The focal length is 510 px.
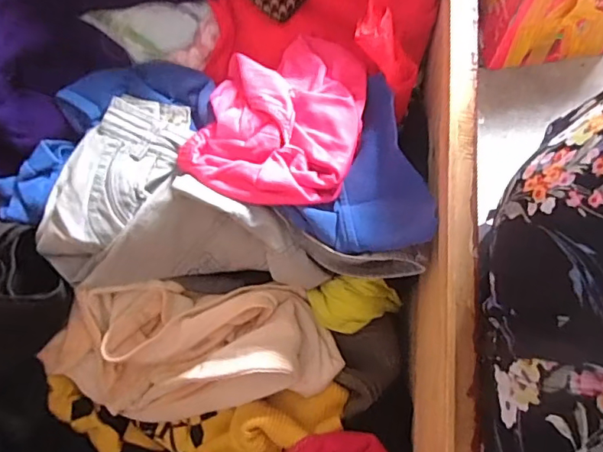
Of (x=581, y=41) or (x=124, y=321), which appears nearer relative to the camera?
(x=124, y=321)

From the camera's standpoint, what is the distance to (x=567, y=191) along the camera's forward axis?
0.778 ft

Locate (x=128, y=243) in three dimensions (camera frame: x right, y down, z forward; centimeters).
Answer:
(-15.3, 1.5, 45.7)

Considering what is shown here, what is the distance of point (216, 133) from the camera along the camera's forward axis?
451 millimetres

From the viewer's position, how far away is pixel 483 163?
153.5cm

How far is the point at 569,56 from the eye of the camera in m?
1.60

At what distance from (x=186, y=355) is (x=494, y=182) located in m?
1.24

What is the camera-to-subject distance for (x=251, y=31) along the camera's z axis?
52.3 cm

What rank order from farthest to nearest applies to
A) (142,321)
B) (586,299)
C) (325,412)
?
(142,321)
(325,412)
(586,299)

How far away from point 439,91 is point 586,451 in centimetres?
32.3

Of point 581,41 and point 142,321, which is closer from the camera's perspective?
point 142,321

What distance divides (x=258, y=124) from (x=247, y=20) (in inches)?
5.69

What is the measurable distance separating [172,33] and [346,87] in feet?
0.63

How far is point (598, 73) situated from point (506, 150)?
1.421 ft

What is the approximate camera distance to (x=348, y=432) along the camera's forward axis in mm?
441

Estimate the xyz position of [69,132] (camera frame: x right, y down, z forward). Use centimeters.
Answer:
(-22.3, -9.0, 50.0)

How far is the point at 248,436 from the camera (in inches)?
17.76

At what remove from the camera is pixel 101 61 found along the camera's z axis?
1.642ft

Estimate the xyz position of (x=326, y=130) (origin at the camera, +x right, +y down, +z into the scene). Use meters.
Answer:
(0.022, -0.083, 0.444)

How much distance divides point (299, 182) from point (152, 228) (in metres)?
0.14

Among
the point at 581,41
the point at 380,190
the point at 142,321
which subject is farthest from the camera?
the point at 581,41

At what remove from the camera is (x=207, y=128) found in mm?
468

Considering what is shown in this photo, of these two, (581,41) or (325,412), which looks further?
(581,41)
